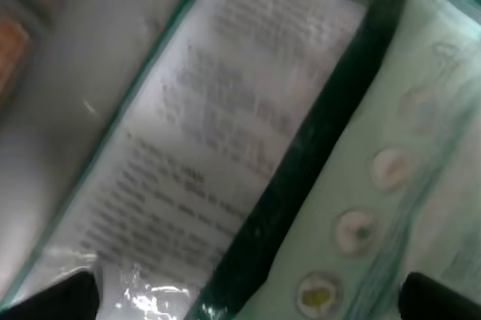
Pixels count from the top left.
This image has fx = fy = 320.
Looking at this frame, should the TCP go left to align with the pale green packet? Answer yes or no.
no

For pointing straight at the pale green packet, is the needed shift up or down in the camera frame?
up

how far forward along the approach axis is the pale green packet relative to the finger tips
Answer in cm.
2.3

